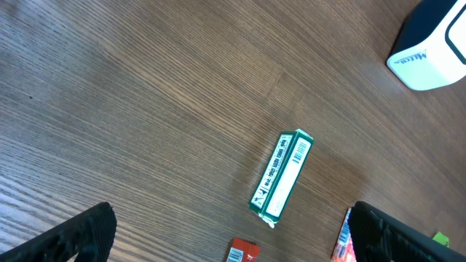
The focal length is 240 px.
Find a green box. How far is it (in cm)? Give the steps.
Location: (271, 196)
Edges: (261, 217), (301, 130)
Size in pixels = √((301 - 261)² + (217 - 130)²) = 96 px
Real size ≈ 9.8 cm
Distance from the camera = focal length · real size / size in pixels = 240 · 9.8 / 96 = 24.5 cm
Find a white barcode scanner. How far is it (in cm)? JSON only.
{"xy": [426, 61], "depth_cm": 30.7}
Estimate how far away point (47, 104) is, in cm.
19.2
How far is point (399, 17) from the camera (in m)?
0.353
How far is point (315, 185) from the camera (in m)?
0.299
